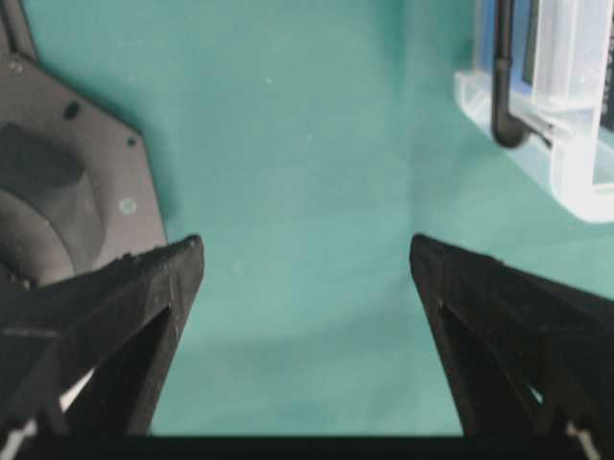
Give the depth of pixel (82, 323) relative to the camera.
Options: 6 centimeters | 10 centimeters
Answer:
10 centimeters
Quick one: depth of pixel (535, 197)?
Options: 102 centimeters | 465 centimeters | 48 centimeters | 217 centimeters
Answer:
48 centimeters
Which is farther from the spot the photo was taken from, pixel (224, 375) or pixel (265, 20)?
Options: pixel (265, 20) | pixel (224, 375)
Answer:
pixel (224, 375)
Need depth of pixel (213, 281) from the camera.
Options: 25 centimeters | 47 centimeters | 13 centimeters
Answer:
47 centimeters
Where along the depth axis is pixel (350, 407), counting from the camera?
Options: 55 centimeters | 166 centimeters | 96 centimeters
Answer:
55 centimeters
